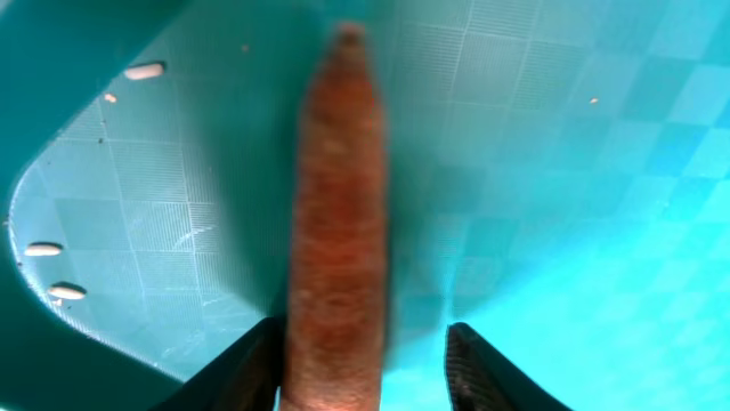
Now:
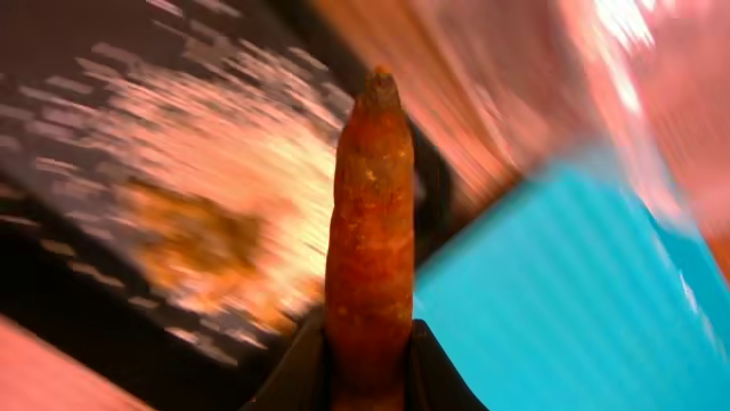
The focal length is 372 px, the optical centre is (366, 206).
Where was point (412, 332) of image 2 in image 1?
on the gripper
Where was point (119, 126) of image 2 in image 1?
out of view
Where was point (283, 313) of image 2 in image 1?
out of view
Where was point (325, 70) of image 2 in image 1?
out of view
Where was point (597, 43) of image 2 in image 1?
out of view
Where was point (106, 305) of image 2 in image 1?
out of view
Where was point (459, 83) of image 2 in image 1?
out of view
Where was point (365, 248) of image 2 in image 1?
moved
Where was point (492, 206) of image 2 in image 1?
out of view
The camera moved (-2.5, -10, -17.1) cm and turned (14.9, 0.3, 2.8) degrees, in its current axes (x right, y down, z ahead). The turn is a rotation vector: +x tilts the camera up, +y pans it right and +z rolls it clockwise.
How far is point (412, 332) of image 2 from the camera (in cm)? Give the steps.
In image 1: it moves with the camera, so can't triangulate
Depth by eye ~ 8.2 cm
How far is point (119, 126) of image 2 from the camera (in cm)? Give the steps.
In image 1: out of view, so can't triangulate
Depth by eye ~ 17.8 cm
